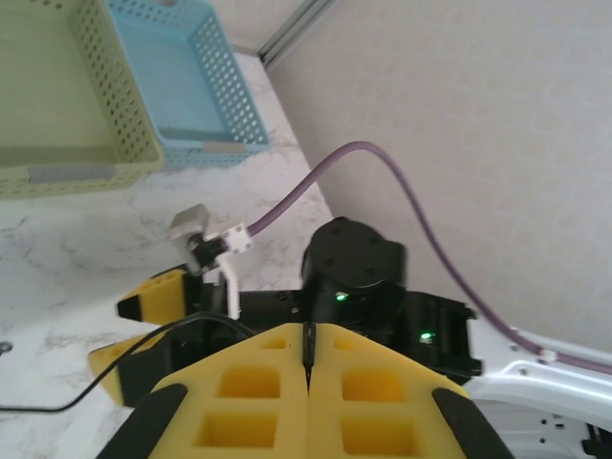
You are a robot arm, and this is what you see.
the spot at pixel [315, 293] camera distance: 10 inches
which farther the spot at pixel [75, 302] or the spot at pixel [547, 166]: the spot at pixel [547, 166]
measured depth of the spot at pixel [458, 346]: 11 inches
nearest pick (the spot at pixel [574, 428], the spot at pixel [328, 84]): the spot at pixel [574, 428]
the spot at pixel [315, 293]–the spot at pixel [328, 84] distance: 27 inches
